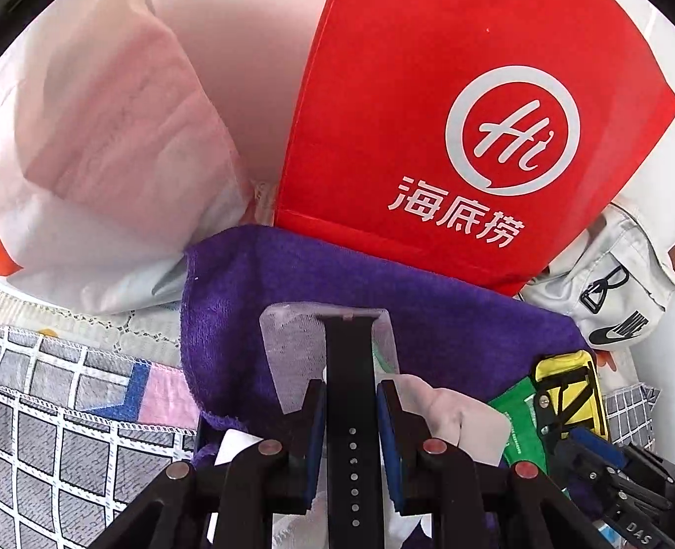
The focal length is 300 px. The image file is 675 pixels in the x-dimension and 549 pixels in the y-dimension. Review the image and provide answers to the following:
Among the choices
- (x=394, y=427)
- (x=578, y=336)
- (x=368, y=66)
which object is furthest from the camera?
(x=578, y=336)

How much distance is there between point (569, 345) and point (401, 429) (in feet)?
0.88

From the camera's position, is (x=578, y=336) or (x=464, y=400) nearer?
(x=464, y=400)

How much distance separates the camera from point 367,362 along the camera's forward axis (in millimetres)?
121

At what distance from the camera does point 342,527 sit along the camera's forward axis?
78 millimetres

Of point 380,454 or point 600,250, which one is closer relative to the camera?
point 380,454

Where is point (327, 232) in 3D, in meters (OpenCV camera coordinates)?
(-0.007, -0.028, 0.202)

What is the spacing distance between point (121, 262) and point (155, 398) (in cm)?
8.0

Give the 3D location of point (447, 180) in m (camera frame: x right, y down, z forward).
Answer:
(0.062, -0.055, 0.161)

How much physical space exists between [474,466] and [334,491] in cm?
5.3

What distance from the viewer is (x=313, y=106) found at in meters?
0.14

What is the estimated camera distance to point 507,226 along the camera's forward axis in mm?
183

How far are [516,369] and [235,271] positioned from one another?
0.24 meters

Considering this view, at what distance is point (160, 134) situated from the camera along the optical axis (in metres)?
0.10

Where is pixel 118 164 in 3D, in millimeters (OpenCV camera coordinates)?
(-83, -45, 89)

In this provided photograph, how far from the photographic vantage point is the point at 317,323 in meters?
0.19

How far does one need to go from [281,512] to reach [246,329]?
114 millimetres

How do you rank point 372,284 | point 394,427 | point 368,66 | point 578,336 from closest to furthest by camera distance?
point 394,427
point 368,66
point 372,284
point 578,336

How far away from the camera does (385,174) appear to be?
0.16 metres

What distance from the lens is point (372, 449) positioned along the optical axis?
0.10 metres

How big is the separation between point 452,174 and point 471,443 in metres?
0.14

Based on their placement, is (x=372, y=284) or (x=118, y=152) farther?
(x=372, y=284)

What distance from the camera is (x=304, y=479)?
0.215ft
